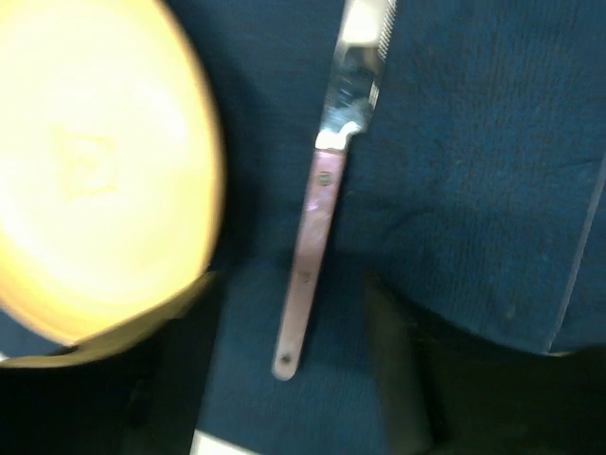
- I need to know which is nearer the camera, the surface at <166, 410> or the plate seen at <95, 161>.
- the surface at <166, 410>
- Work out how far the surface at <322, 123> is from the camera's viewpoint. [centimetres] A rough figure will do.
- 15 centimetres
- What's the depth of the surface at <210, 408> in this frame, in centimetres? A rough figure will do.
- 22 centimetres
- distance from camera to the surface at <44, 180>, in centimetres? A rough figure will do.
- 21 centimetres
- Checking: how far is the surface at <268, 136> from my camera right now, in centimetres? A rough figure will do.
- 16 centimetres
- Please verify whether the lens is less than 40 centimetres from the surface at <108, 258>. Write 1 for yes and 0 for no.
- 1
